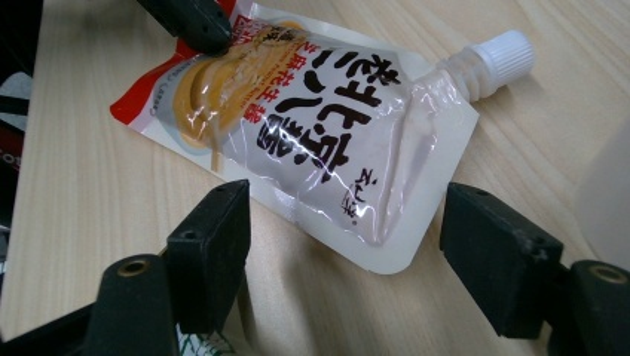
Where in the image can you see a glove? I can't see the glove here.
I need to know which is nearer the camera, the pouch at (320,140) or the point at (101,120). The pouch at (320,140)
